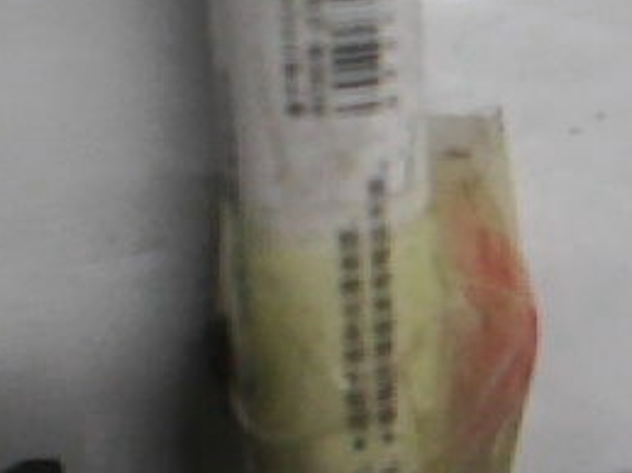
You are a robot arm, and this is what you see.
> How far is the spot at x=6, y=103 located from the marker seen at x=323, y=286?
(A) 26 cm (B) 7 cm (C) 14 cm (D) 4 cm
D
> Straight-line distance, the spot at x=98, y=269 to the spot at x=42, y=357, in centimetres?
1 cm.
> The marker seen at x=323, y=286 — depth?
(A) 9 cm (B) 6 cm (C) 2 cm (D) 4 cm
A
